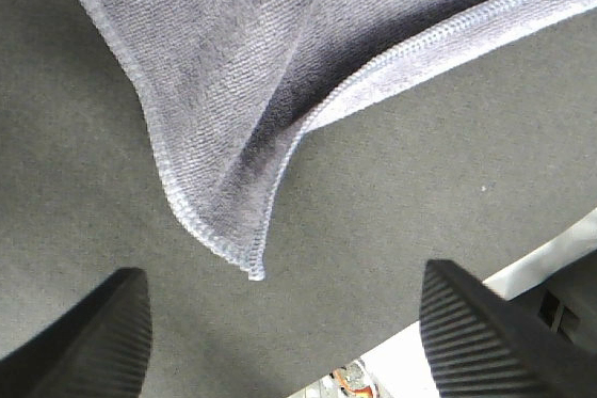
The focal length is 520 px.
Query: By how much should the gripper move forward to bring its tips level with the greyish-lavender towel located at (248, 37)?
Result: 8.2 cm forward.
